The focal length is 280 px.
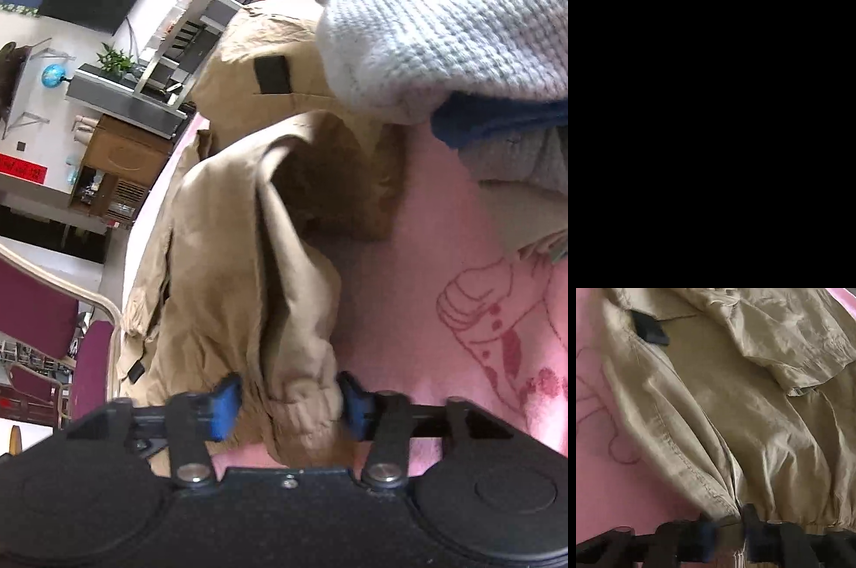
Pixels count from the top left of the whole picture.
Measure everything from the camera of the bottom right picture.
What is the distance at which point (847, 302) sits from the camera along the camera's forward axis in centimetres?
41.2

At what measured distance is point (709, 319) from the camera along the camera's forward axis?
205mm

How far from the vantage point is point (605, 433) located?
0.481ft

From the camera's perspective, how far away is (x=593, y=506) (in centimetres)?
12.8

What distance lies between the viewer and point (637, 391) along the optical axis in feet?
0.474

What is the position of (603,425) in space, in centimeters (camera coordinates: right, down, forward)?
(-6.4, -0.2, 14.8)

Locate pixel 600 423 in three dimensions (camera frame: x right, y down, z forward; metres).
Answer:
(-0.066, -0.003, 0.147)

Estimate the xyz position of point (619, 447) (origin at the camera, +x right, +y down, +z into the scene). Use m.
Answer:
(-0.054, 0.010, 0.147)

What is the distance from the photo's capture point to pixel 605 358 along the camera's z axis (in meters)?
0.157

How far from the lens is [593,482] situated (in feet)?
0.437

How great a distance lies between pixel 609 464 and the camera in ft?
0.465

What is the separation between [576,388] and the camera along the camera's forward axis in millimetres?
148
